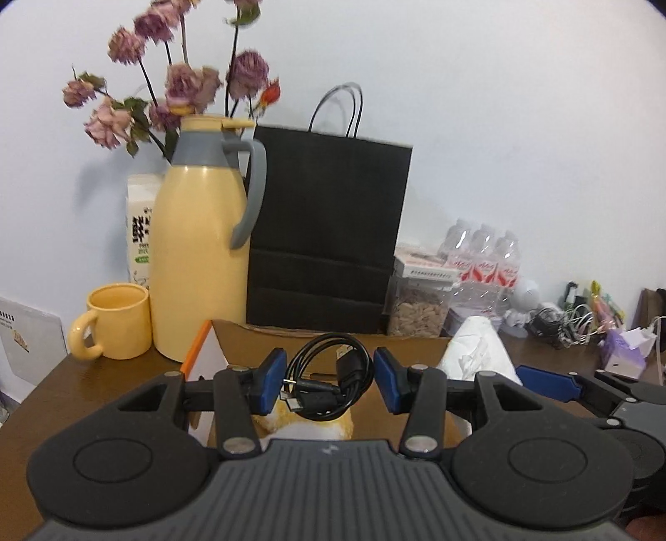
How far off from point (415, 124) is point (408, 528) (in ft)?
2.050

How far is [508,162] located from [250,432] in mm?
707

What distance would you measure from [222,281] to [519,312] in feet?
2.063

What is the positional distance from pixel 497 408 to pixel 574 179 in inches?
32.14

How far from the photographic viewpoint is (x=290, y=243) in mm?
489

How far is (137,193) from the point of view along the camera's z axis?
0.385m

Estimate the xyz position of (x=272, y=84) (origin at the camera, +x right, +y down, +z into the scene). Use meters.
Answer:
(-0.071, -0.234, 0.319)

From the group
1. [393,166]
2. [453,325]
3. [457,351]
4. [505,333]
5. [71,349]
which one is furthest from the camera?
[505,333]

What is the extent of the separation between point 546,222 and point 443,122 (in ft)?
1.150

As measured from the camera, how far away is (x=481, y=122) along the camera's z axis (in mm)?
539

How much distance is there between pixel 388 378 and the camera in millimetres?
114

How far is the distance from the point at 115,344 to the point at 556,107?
3.251 ft

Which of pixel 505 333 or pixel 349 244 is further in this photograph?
pixel 505 333

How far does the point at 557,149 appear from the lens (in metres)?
0.557

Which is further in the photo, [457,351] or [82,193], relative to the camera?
[82,193]

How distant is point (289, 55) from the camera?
0.482 metres

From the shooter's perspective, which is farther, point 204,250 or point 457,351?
point 204,250

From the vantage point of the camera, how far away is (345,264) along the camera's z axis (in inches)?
19.62

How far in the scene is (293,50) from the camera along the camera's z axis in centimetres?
47.9

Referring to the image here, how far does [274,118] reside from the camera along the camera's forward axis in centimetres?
52.1

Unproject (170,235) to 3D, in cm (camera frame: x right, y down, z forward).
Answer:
(-18.7, -4.9, 32.3)

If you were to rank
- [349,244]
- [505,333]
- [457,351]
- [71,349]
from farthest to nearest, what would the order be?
[505,333], [349,244], [71,349], [457,351]

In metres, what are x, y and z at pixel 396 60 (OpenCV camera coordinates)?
(0.127, -0.429, 0.495)
